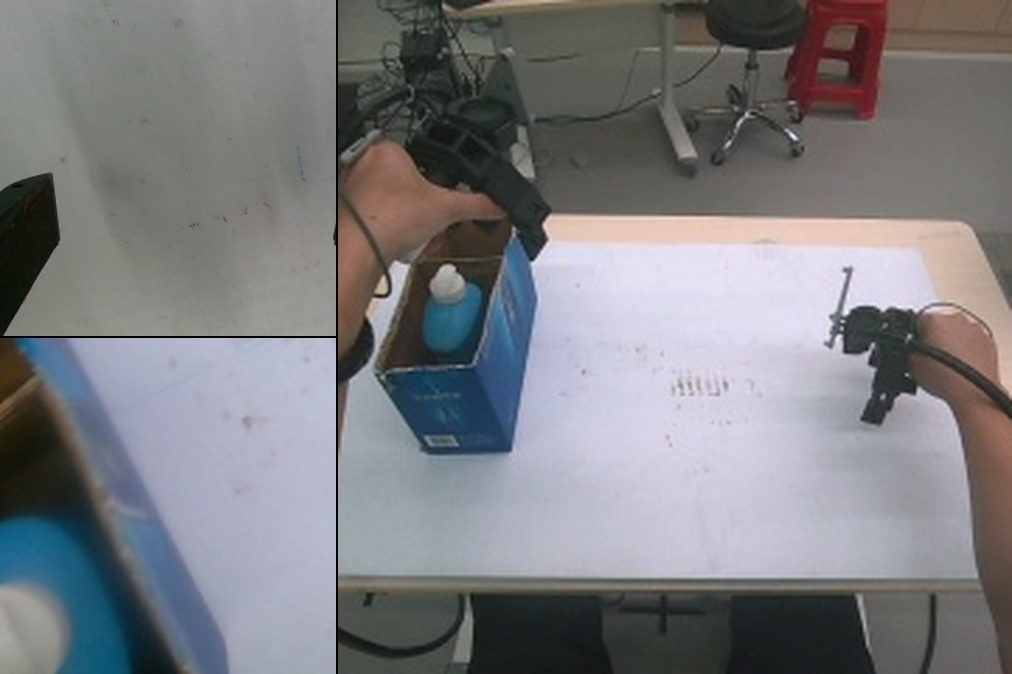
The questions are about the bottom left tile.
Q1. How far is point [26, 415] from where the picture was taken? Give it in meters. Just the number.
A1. 0.205

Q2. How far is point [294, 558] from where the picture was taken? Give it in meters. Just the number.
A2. 0.340

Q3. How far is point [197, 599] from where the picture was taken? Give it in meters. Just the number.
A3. 0.324

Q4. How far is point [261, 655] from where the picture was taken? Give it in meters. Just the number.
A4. 0.343

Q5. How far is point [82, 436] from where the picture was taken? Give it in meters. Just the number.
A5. 0.193

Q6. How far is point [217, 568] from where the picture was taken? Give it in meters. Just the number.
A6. 0.341

